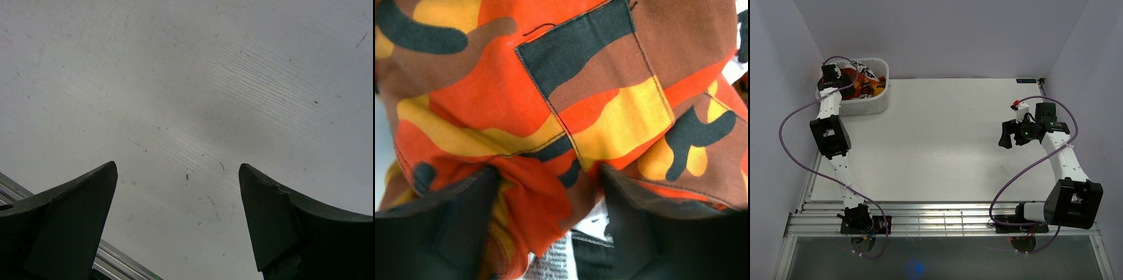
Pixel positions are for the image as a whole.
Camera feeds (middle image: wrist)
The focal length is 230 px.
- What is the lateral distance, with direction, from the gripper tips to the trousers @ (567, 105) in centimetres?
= 1.1 to the right
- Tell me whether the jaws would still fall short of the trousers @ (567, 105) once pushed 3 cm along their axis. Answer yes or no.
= No.
